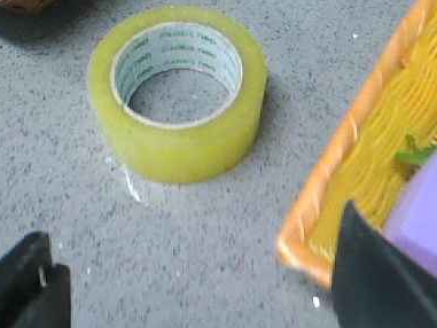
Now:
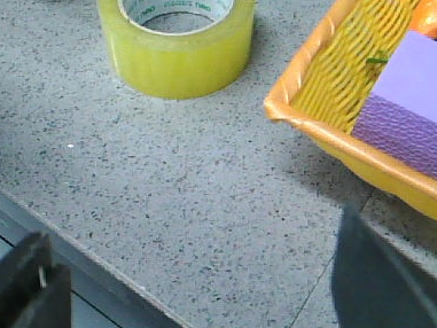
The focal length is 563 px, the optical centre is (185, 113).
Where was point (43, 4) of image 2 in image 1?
[28, 57]
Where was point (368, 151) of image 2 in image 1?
hidden
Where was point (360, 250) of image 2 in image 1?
on the gripper
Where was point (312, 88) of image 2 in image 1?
[331, 208]
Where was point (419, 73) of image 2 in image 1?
out of view
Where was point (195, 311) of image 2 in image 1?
out of view
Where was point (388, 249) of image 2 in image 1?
on the gripper
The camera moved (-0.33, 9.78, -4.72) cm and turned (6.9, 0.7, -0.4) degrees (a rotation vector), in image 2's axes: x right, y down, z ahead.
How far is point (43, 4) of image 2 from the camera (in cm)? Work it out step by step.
Match in image 1: (28, 57)
Lens distortion: small
Corrected for the turn = (28, 57) rotated by (-6.9, -0.7, 0.4) degrees = (21, 124)
Parallax in y = 124 - 4 = 120 px
Pixels from centre = 124 - 113 = 11 px
Depth = (focal length * move down - pixels from centre * move ahead) / parallax = (563 * 9.78 - 11 * (-4.72)) / 120 = (5506.14 - (-51.92)) / 120 = 5558.06 / 120 = 46.3 cm
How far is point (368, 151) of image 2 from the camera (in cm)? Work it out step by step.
Match in image 1: hidden, so can't triangulate
Estimated depth ≈ 27.9 cm
